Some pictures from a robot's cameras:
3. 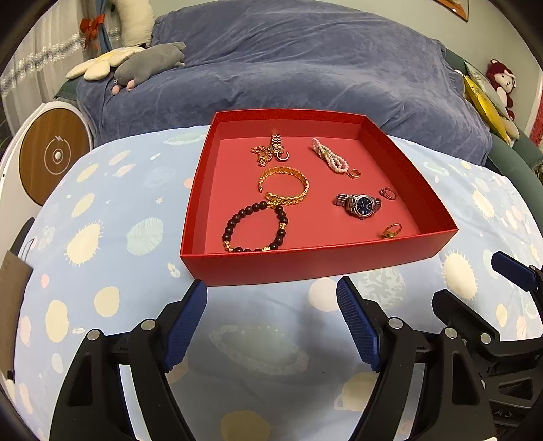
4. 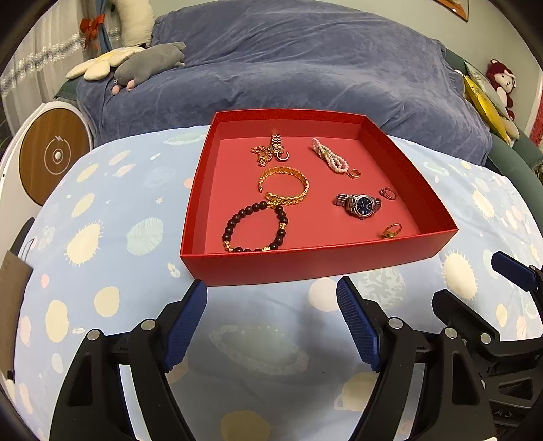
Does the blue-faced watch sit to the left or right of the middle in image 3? right
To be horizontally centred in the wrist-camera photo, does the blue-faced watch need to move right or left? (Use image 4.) left
